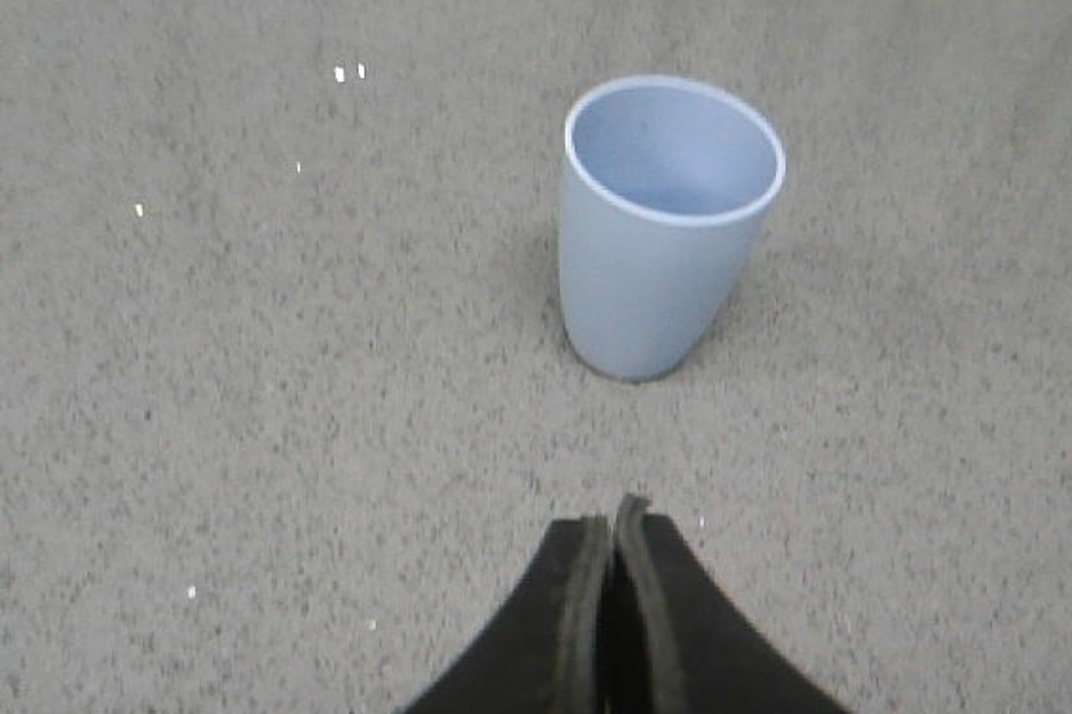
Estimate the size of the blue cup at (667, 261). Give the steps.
True size ≈ 11.8 cm
Endpoints: (659, 376), (680, 79)
Size in the image = √((680 − 659)² + (376 − 79)²) = 298 px
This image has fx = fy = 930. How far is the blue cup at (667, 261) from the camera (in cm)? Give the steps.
Distance = focal length × true size / size in the image = 930 × 11.8 / 298 = 36.8 cm
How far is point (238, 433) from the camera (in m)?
0.347
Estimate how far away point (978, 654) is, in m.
0.336
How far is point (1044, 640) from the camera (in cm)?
34.2
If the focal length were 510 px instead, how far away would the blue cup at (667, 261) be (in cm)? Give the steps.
Distance = focal length × true size / size in the image = 510 × 11.8 / 298 = 20.2 cm
